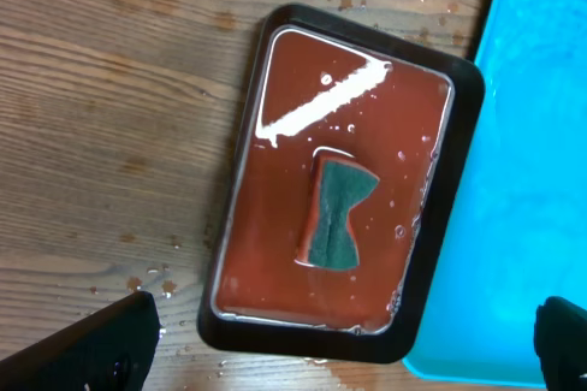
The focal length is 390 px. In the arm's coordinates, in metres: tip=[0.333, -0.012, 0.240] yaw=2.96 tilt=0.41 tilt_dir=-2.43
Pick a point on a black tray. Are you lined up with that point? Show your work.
Black tray: pixel (238, 336)
Going straight down, the gripper lands at: (270, 175)
Error right in the picture ≈ -0.031 m
Error up in the picture ≈ -0.138 m
Picture right, in the arm's axes = (cos(yaw), sin(yaw)) = (cos(2.96), sin(2.96)) = (-0.984, 0.181)
Picture up, in the arm's axes = (-sin(yaw), cos(yaw)) = (-0.181, -0.984)
Move = error right × picture right + error up × picture up = -0.031 × (-0.984, 0.181) + (-0.138) × (-0.181, -0.984) = (0.055, 0.130) m
New position = tip + move = (0.333, -0.012) + (0.055, 0.130) = (0.388, 0.118) m
Distance to move = √(0.055² + 0.130²) = 0.141 m
Lined up (within 0.02 m)? 0.141 ≥ 0.02, so no
